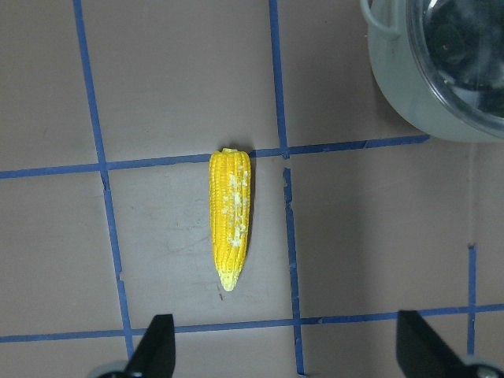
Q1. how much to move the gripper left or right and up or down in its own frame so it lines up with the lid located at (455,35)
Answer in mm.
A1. Right: 209mm, up: 202mm

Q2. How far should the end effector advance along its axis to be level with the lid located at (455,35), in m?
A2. ~0.260m

